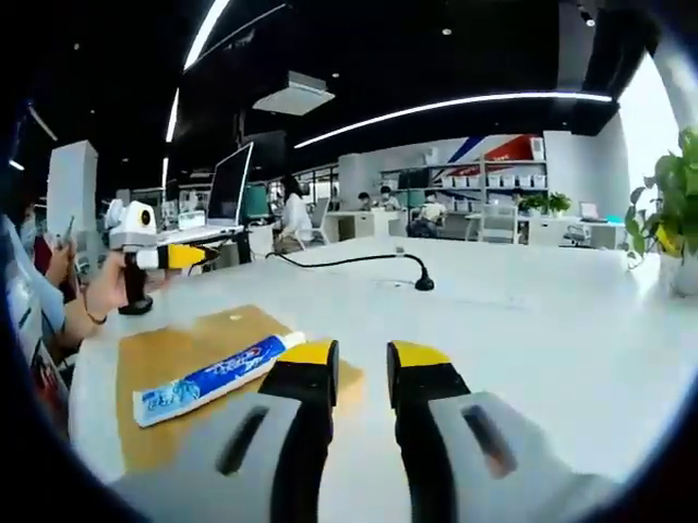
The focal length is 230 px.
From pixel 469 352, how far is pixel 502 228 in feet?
8.667

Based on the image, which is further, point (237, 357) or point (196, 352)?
point (196, 352)

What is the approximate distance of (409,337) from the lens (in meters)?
0.263

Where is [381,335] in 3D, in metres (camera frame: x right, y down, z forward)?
(0.028, 0.117, 0.274)

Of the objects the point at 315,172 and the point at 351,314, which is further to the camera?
the point at 315,172

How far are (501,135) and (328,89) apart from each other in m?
3.670

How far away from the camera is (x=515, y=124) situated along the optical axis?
3.629 meters

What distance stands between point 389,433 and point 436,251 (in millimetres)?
674

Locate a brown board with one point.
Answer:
[164, 355]

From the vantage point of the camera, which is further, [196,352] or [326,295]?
[326,295]

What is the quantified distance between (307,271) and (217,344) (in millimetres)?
378

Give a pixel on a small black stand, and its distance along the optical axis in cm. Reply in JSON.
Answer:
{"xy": [419, 282], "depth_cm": 41.8}

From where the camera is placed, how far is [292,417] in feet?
0.152

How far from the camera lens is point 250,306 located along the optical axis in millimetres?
295

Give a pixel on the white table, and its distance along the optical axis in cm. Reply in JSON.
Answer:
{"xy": [545, 327], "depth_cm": 22.0}

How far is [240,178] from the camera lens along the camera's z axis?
22.91 inches

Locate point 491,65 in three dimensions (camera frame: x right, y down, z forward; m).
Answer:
(1.823, -2.439, 2.073)

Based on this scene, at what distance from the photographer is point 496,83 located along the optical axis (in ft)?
8.083

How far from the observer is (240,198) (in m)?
0.566

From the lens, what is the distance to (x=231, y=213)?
23.07 inches
